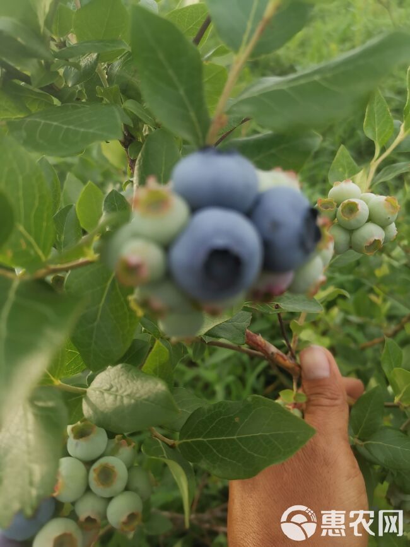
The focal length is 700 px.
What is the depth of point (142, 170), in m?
0.173
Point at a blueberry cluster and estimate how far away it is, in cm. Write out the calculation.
Position in the image: (214, 238)
Endpoints: (116, 272), (309, 206)
Apparent size = √((309 − 116)² + (272 − 206)²) = 204 px
Physical size ≈ 3.8 cm
Depth = focal length × physical size / apparent size = 700 × 3.8 / 204 = 13.0 cm
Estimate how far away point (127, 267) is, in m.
0.126
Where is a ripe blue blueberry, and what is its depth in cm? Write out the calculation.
Position in the image: (216, 255)
Endpoints: (187, 293), (246, 218)
Apparent size = √((246 − 187)² + (293 − 218)²) = 95 px
Physical size ≈ 1.7 cm
Depth = focal length × physical size / apparent size = 700 × 1.7 / 95 = 12.5 cm
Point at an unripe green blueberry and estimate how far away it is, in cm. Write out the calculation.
Position in the image: (159, 214)
Endpoints: (142, 187), (174, 238)
Apparent size = √((174 − 142)² + (238 − 187)²) = 60 px
Physical size ≈ 1.1 cm
Depth = focal length × physical size / apparent size = 700 × 1.1 / 60 = 12.8 cm
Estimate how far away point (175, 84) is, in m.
0.148
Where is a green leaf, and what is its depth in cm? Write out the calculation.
Position in the image: (169, 75)
Endpoints: (137, 5), (198, 144)
Apparent size = √((198 − 137)² + (144 − 5)²) = 152 px
Physical size ≈ 3.2 cm
Depth = focal length × physical size / apparent size = 700 × 3.2 / 152 = 14.7 cm
